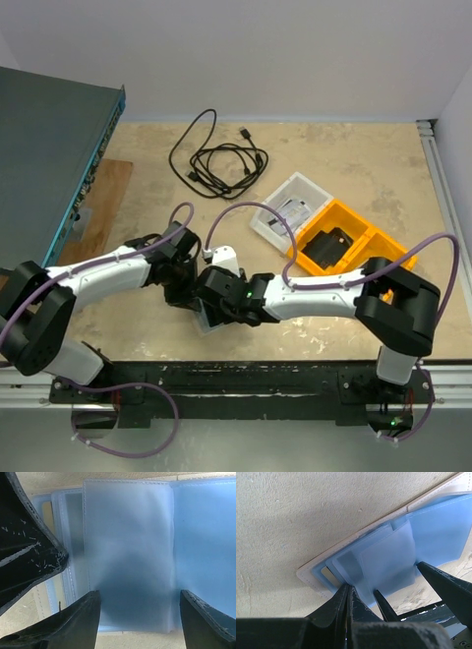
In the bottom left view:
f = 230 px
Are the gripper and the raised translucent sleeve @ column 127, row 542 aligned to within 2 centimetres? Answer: no
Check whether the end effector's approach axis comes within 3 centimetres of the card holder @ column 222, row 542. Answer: no
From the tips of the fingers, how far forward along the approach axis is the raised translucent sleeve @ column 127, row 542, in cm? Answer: about 1.9 centimetres
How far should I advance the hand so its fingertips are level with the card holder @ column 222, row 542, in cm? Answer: about 1.8 centimetres
